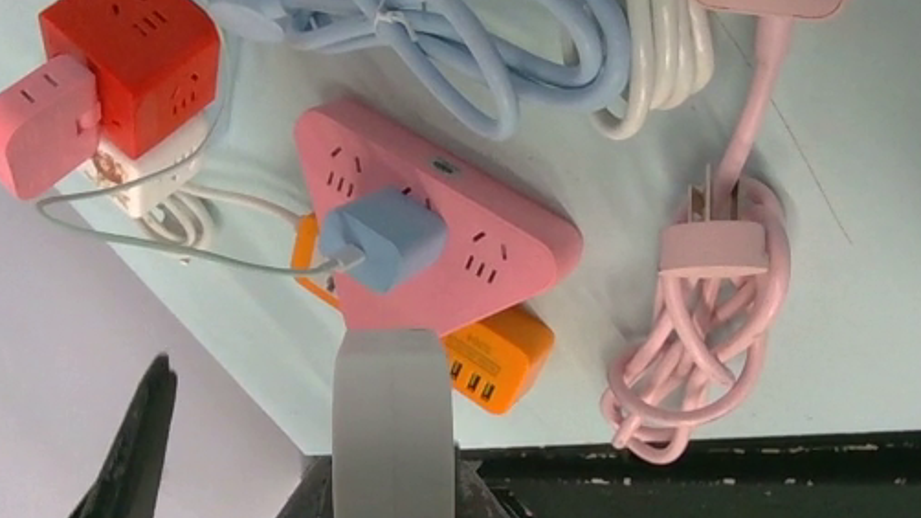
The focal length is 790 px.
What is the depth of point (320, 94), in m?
0.414
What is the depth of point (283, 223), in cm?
53.3
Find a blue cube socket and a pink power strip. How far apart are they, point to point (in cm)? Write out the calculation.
Blue cube socket: at (380, 225), depth ≈ 34.7 cm
Pink power strip: at (510, 248), depth ≈ 35.3 cm
Gap in the image plane ≈ 5.9 cm
Depth gap = 35.3 - 34.7 = 0.6 cm
Total distance = √(gap in the image plane² + depth gap²) = √(5.9² + 0.6²) = 5.9 cm
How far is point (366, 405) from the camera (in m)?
0.106
